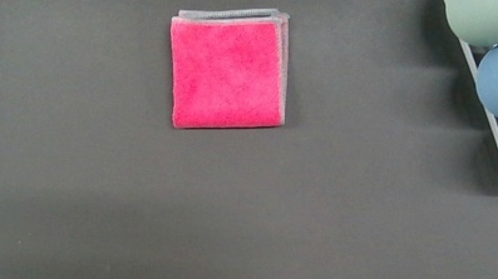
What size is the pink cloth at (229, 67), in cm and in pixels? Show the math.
Physical size ~ 12.1 cm
Edges: (229, 11), (229, 126)
Size in the image = 126 - 11 = 115 px
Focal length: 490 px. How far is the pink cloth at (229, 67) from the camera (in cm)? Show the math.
Depth = focal length * physical size / size in the image = 490 * 12.1 / 115 = 51.6 cm
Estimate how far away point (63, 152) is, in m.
0.566
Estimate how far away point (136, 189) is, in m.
0.572
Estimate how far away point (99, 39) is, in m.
0.533
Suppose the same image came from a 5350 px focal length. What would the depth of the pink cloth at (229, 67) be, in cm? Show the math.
Depth = focal length * physical size / size in the image = 5350 * 12.1 / 115 = 562.9 cm
